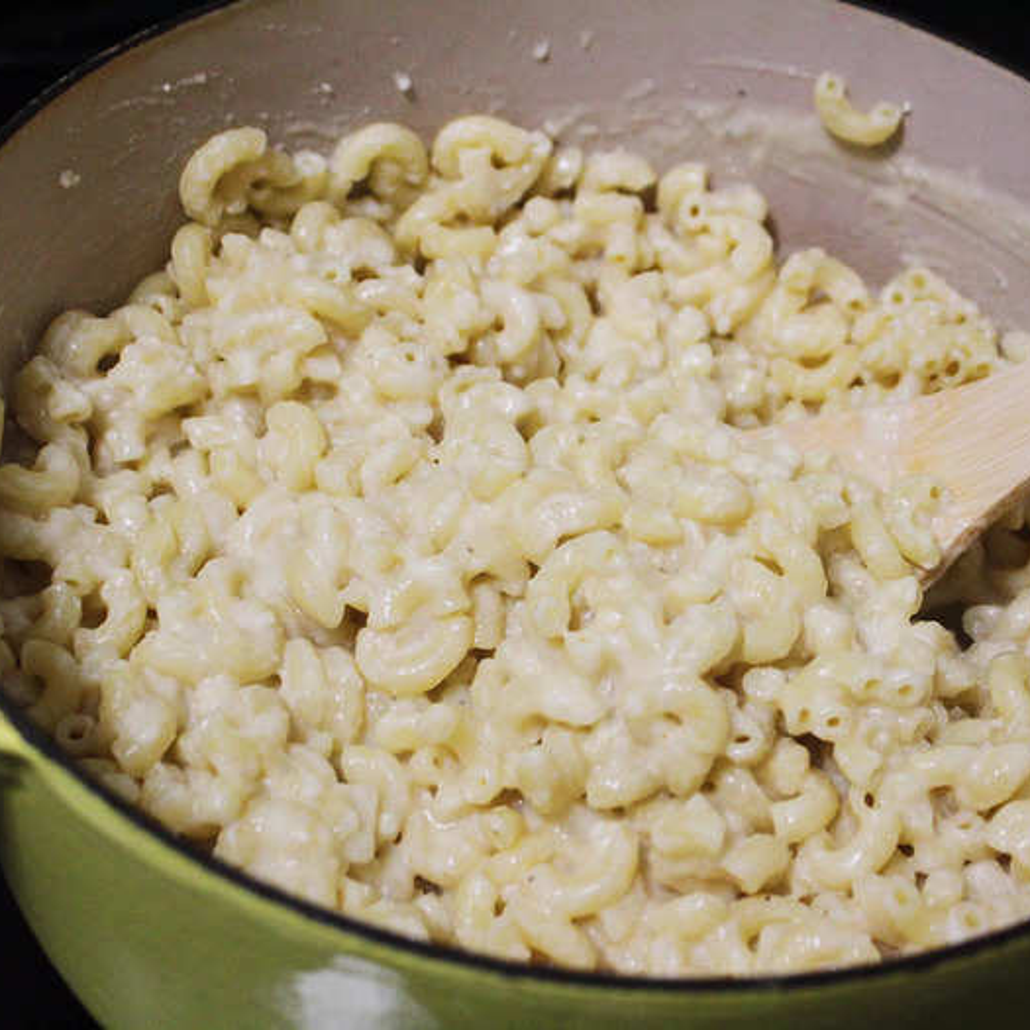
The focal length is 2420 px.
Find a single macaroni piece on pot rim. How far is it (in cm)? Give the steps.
Position in the image: (852, 116)
Edge pixels: (815, 93), (893, 134)
Size in pixels = sqrt((893 - 815)^2 + (134 - 93)^2) = 88 px
Physical size ≈ 2.2 cm
Distance from the camera = focal length * physical size / size in pixels = 2420 * 2.2 / 88 = 60.5 cm
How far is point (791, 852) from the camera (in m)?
0.523
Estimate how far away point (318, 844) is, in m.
0.495
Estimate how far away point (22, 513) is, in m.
0.536
